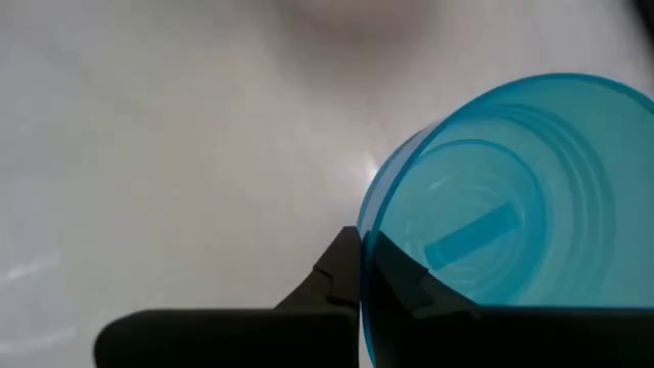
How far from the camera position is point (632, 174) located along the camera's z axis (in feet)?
0.425

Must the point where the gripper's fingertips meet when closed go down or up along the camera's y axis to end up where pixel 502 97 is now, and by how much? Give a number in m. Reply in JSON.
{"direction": "up", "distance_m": 0.052}

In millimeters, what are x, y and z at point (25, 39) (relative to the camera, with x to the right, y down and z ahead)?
(-242, -117, 263)

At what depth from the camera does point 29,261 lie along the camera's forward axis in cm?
23.3

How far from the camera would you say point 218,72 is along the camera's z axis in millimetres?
262

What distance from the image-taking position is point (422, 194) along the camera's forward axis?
134 mm

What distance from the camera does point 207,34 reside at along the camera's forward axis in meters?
0.267

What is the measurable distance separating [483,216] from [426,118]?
0.137m

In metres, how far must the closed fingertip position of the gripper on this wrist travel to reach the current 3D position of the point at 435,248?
0.045

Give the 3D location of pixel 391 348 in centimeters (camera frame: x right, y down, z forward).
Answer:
(1.3, 3.4, 6.9)

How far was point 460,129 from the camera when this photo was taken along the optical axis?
131 millimetres

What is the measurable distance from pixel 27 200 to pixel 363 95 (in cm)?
26.3

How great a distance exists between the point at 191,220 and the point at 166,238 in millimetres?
22

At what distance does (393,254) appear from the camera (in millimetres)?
84

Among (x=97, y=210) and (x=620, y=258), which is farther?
(x=97, y=210)

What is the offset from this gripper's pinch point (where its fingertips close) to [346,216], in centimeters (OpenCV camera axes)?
(0.4, 0.4, 13.5)

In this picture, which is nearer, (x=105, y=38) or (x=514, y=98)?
(x=514, y=98)

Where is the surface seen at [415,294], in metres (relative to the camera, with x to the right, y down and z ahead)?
(0.017, 0.021, 0.063)

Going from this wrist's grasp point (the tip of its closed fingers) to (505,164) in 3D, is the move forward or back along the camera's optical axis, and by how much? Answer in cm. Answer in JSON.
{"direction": "forward", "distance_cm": 2.7}

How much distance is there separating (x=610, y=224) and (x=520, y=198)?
0.122 feet

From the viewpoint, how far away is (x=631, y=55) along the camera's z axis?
272 millimetres

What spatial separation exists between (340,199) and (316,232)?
0.098ft

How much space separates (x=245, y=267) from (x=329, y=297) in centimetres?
18.8

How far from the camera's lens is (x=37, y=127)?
0.824ft
